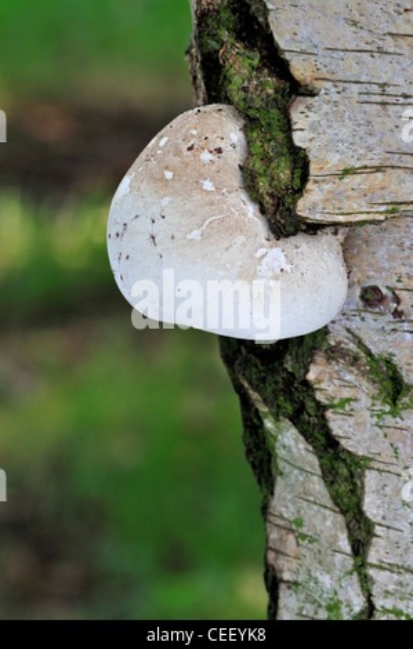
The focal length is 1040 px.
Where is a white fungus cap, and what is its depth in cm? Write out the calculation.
Location: (216, 239)
Endpoints: (136, 162), (312, 330)
Span in the image = sqrt((312 - 136)**2 + (330 - 162)**2) = 243 px
Real span ~ 13.5 cm
Distance from the camera = focal length * real span / span in the image = 1040 * 13.5 / 243 = 57.8 cm
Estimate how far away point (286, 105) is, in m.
0.576
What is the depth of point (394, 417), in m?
0.637
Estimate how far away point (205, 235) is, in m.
0.567
